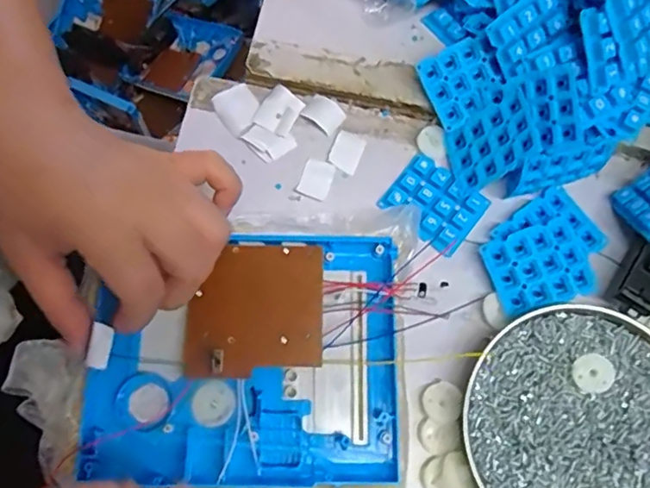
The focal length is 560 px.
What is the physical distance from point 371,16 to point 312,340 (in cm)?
23.7

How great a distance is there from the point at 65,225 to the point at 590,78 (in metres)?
0.31

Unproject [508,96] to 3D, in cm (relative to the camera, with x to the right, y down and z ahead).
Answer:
(11.7, -9.4, 35.5)

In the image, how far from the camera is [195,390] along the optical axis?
30.2 cm

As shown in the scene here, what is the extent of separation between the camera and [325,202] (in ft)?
1.20

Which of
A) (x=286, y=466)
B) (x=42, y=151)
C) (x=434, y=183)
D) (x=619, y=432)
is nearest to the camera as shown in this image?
(x=42, y=151)

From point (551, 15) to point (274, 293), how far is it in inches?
9.57

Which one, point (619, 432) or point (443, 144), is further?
point (443, 144)

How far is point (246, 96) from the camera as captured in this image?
388 mm

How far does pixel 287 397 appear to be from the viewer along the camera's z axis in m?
0.30

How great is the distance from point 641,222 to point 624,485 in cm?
15.4

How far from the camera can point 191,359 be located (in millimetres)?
299

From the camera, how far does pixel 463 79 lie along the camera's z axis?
1.220ft

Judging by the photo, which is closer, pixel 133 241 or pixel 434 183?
pixel 133 241

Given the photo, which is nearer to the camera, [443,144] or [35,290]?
[35,290]

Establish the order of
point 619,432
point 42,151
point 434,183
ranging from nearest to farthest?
point 42,151 < point 619,432 < point 434,183

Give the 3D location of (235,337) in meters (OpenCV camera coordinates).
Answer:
(-0.049, 0.051, 0.304)

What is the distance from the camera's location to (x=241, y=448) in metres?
0.29

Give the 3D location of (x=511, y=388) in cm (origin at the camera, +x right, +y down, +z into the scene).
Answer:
(11.1, 8.6, 33.1)

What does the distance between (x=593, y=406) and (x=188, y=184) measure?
26.4cm

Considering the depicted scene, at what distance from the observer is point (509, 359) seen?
33.4cm

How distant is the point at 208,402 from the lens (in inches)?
11.87

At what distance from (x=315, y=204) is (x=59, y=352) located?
175 mm
